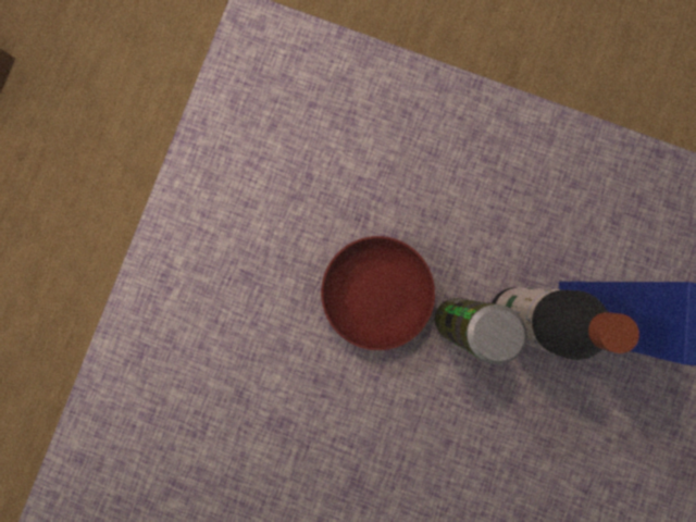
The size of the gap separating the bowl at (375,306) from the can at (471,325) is 1.3 centimetres.
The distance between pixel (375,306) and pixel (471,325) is 14.5 centimetres.
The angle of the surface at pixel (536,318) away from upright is 1 degree.
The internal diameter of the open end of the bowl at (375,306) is 12.4 centimetres.
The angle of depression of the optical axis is 87 degrees.
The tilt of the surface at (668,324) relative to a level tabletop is 90 degrees.
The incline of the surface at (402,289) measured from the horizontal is 2 degrees.
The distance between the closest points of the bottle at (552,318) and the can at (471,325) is 1.7 centimetres.
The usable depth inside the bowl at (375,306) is 3.4 centimetres.
